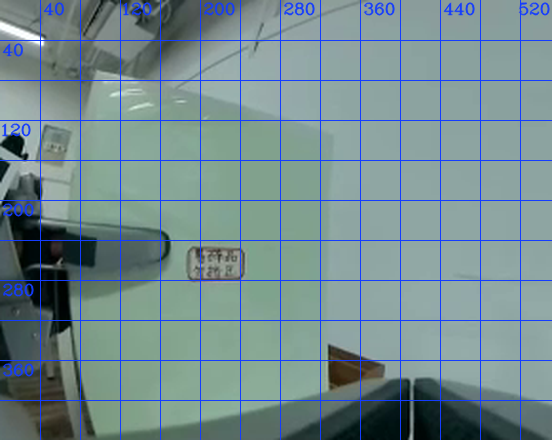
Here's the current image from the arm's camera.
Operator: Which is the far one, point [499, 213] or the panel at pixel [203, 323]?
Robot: Point [499, 213], by depth.
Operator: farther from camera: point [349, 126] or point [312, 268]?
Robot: The farther one is point [349, 126].
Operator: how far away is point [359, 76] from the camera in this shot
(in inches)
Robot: The depth is 36.8 inches.
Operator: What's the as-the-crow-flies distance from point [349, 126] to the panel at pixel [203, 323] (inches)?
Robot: About 32.5 inches, straight-line.
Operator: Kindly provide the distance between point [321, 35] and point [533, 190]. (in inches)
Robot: That's roughly 41.4 inches.
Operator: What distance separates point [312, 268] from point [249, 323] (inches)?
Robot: I get 3.5 inches.
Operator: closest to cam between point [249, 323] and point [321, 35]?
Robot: It looks like point [249, 323] is nearer.
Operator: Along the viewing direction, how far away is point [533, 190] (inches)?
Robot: Its depth is about 18.9 inches.
